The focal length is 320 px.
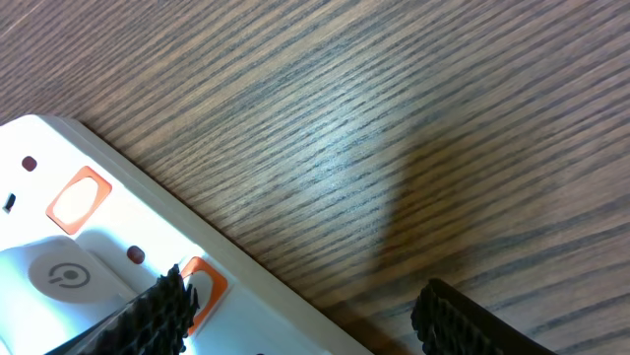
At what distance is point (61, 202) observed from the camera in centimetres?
11.4

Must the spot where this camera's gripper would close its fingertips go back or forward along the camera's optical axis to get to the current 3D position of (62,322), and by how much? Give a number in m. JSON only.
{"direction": "back", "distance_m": 0.018}

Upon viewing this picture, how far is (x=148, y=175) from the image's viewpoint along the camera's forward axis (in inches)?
5.24

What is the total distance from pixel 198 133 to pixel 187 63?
29mm

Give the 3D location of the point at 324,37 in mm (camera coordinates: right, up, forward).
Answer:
(5, 51, 117)

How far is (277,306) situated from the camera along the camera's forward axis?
0.104m

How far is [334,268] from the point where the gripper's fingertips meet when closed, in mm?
25

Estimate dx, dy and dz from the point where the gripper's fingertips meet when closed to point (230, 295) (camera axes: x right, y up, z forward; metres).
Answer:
(-0.026, -0.004, 0.008)

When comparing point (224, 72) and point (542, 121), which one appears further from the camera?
point (224, 72)

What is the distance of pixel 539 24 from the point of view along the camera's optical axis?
4.01 inches

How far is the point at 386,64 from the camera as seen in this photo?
0.369 feet

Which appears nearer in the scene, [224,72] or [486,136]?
[486,136]

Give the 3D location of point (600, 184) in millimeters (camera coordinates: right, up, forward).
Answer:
(91, -3, 100)

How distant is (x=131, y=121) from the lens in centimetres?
13.5

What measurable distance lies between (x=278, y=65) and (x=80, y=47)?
0.094 m

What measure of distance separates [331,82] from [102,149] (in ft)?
0.313

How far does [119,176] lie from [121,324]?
2.73 inches

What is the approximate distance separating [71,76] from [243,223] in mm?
105

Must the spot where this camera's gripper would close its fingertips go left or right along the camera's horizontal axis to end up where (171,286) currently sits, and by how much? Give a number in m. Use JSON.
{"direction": "left", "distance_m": 0.036}

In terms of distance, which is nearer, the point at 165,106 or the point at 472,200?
the point at 472,200

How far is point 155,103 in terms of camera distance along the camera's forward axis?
13.3 cm

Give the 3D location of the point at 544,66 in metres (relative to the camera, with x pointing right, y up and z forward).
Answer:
(0.075, 0.035, 0.102)

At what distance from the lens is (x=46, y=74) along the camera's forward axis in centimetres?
14.6

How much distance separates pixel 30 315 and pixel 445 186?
12.2 centimetres

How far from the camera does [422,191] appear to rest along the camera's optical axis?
4.36 inches
